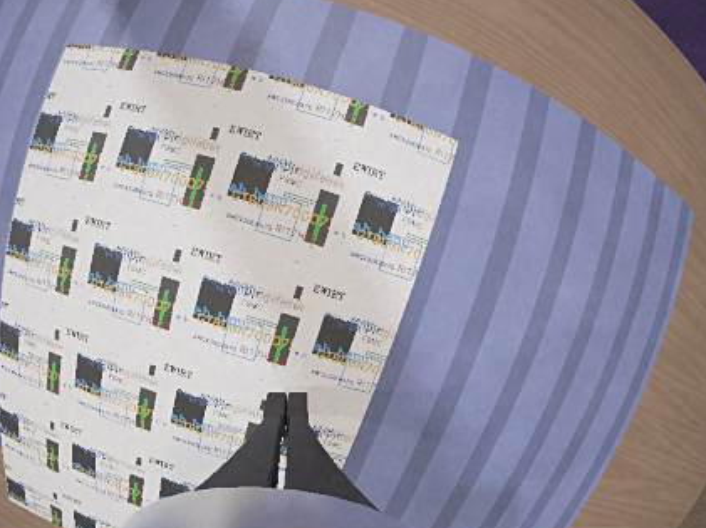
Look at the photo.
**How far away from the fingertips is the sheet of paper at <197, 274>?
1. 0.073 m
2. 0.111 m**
1.

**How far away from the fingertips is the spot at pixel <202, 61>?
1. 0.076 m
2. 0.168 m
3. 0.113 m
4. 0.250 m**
2.

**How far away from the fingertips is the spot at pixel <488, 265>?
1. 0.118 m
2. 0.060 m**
1.

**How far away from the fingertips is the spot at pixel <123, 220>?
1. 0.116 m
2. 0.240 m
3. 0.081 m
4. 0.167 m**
1.

